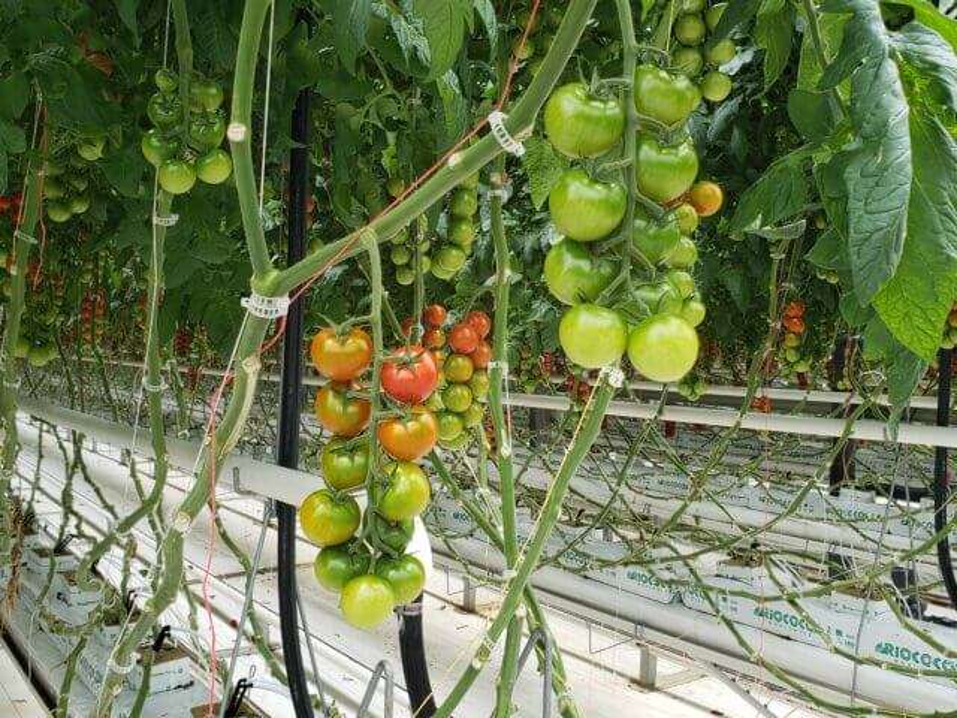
Report the depth value at the yellow-green tomato near (592, 335). Answer: 38.9 in
How much is the width of the red ripe tomato near (408, 434)? Answer: 2.1 in
What's the green unripe tomato near (582, 121)'s width? Answer: 2.5 in
Please work out how wide the yellow-green tomato near (592, 335) is. Answer: 2.1 in
Find the distance between the green unripe tomato near (582, 121) and the camera. Answer: 39.4 in
What is the depth value of the red ripe tomato near (408, 434)? Answer: 45.6 in
